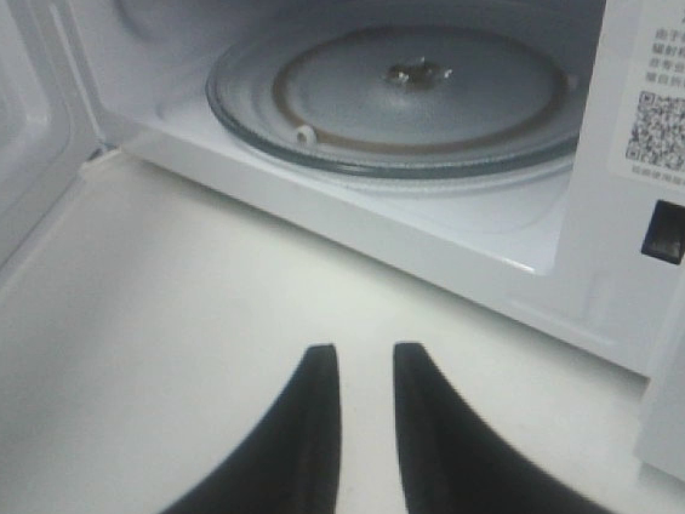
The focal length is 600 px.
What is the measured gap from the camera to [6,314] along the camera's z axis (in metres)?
0.300

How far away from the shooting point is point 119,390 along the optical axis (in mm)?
258

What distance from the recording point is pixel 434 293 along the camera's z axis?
0.937ft

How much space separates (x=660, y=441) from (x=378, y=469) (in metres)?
0.092

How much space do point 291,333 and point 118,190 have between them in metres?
0.173

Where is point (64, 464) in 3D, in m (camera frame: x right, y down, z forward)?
(-0.102, 0.076, 0.233)

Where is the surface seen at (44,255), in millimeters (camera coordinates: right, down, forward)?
(-161, -1, 335)

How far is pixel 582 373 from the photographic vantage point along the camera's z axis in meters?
0.246

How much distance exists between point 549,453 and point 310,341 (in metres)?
0.106

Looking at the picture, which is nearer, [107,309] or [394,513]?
[394,513]

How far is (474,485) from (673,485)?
174mm

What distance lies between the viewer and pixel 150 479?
0.225 meters

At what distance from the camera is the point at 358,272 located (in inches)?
11.87

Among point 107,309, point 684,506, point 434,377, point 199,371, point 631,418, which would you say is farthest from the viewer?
point 107,309

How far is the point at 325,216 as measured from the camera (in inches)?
11.38

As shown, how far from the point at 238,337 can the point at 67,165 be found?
174 mm

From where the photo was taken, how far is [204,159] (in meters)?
0.329

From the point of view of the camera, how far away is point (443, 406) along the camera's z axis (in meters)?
0.092

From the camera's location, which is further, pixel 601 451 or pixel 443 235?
pixel 443 235

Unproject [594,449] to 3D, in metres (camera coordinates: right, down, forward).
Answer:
(0.090, 0.069, 0.221)

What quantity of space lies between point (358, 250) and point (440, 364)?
0.068 metres

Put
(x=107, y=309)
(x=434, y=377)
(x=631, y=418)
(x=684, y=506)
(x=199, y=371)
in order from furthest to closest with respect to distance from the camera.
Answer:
(x=107, y=309)
(x=199, y=371)
(x=631, y=418)
(x=684, y=506)
(x=434, y=377)

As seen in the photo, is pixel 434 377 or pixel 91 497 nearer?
pixel 434 377
